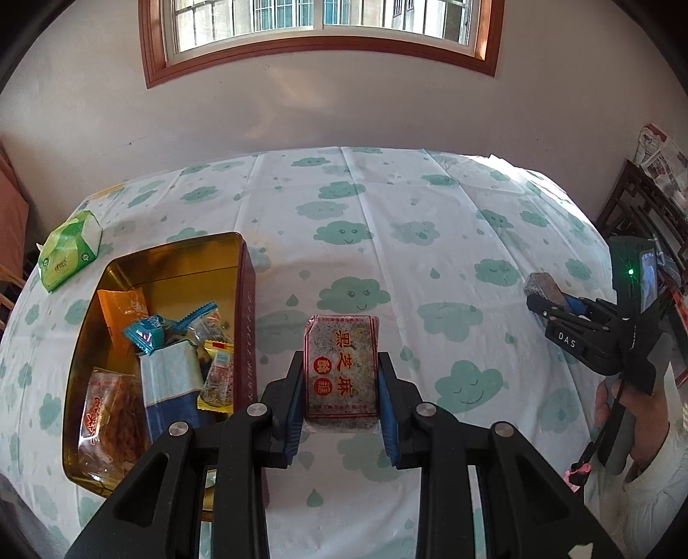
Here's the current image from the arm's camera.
the spot at pixel (254, 133) observed depth ... 95.3 cm.
the spot at pixel (230, 242) observed depth ... 23.7 cm.
the spot at pixel (343, 333) observed depth ... 10.8 cm.
the spot at pixel (254, 479) observed depth ... 4.8 cm.
